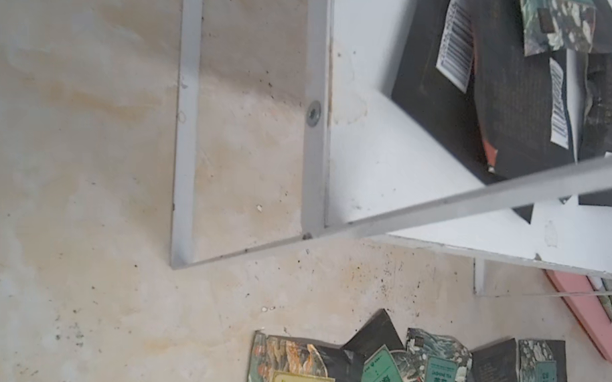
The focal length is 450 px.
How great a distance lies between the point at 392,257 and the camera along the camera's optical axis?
1.195ft

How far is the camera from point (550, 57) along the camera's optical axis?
20.9cm

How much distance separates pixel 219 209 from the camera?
0.294 meters

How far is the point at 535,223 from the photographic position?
0.199 m

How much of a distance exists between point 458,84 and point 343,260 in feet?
0.616

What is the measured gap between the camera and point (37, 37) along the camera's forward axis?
0.260 metres

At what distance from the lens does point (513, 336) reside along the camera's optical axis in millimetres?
431

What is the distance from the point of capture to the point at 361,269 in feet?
1.133

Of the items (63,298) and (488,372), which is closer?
(63,298)

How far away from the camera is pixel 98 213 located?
0.839ft

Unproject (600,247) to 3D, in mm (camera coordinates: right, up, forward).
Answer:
(153, -28, 227)

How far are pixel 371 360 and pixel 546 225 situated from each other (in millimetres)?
174

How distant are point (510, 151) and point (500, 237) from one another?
0.032m

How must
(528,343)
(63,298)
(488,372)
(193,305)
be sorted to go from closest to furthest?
(63,298), (193,305), (488,372), (528,343)

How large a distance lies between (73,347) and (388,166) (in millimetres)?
191

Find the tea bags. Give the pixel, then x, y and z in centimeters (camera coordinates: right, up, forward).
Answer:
(535, 62), at (9.7, 4.9, 19.8)

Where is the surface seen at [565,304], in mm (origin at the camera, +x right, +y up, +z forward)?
(296, -122, 488)

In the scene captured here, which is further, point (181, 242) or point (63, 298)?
point (181, 242)
